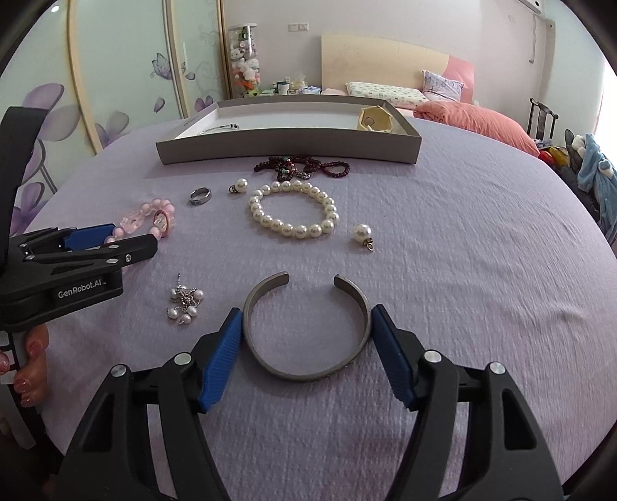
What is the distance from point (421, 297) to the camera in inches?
5.02

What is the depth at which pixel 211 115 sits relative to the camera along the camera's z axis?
35.9cm

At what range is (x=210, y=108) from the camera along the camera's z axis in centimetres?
35.0

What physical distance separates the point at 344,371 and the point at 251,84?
7.122ft

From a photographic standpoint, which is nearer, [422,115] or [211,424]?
[211,424]

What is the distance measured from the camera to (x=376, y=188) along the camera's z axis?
20.2 centimetres

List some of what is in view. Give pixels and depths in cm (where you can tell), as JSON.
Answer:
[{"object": "grey metal cuff bangle", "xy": [309, 328]}, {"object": "silver ring", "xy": [201, 195]}, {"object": "white pearl bracelet", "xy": [293, 210]}, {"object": "pearl cluster charm", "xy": [185, 303], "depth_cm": 12.6}]

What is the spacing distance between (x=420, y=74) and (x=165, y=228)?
7.533 ft

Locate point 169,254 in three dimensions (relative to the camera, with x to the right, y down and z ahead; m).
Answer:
(-0.102, 0.003, 0.155)

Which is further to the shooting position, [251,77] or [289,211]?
[251,77]

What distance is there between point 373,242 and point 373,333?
0.227ft

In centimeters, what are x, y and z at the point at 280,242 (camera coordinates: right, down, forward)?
(-1.8, -0.5, 16.0)

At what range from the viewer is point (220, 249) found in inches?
6.16

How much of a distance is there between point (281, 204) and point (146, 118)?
4.216 feet

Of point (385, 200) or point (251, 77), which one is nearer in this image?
point (385, 200)

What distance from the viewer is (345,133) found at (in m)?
0.217

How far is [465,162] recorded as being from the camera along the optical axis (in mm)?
256

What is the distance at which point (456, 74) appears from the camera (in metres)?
1.384
